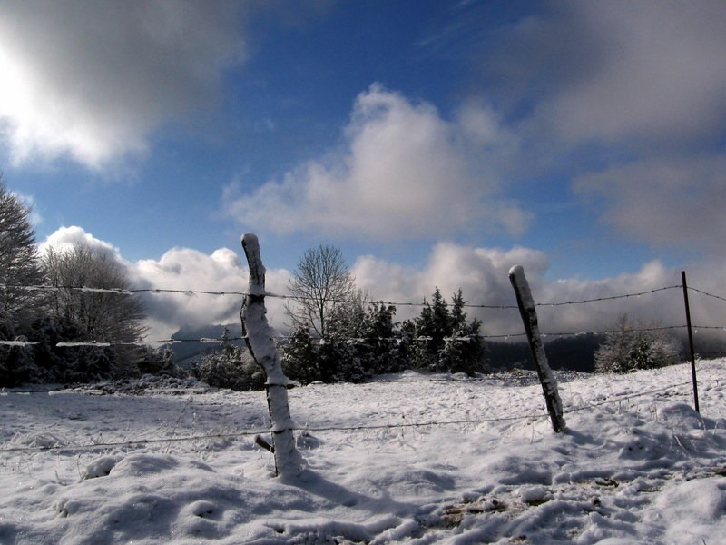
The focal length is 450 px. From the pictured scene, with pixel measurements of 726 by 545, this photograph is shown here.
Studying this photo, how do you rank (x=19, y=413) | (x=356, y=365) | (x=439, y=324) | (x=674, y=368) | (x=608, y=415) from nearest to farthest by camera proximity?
(x=608, y=415) < (x=19, y=413) < (x=674, y=368) < (x=356, y=365) < (x=439, y=324)

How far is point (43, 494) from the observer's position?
13.5 feet

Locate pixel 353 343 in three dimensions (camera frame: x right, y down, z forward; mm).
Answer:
(-629, 4700, 30016)

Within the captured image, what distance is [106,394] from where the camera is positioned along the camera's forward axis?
52.3ft

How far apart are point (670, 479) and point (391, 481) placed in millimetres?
3049

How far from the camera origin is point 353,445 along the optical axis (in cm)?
735

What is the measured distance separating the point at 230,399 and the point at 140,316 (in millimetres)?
22544

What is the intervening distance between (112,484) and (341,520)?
208 centimetres

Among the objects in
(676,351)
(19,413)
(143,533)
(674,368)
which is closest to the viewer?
(143,533)

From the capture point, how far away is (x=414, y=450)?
596 cm

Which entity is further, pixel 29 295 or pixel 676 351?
pixel 676 351

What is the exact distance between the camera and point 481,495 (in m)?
4.50

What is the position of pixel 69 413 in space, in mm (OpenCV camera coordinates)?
(-7744, 3722, 12000)

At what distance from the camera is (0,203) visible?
22.4m

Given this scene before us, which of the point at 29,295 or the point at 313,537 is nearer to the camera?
the point at 313,537

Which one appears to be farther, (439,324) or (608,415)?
(439,324)

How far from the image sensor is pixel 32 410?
12.1 meters

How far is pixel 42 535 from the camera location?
336 cm

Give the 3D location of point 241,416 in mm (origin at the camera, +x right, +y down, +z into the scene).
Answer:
(-3271, 3883, 12281)

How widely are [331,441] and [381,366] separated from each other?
25269mm

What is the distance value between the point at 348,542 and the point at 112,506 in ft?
6.30

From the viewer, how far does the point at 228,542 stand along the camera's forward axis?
3.40 m

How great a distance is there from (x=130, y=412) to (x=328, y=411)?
5.49m
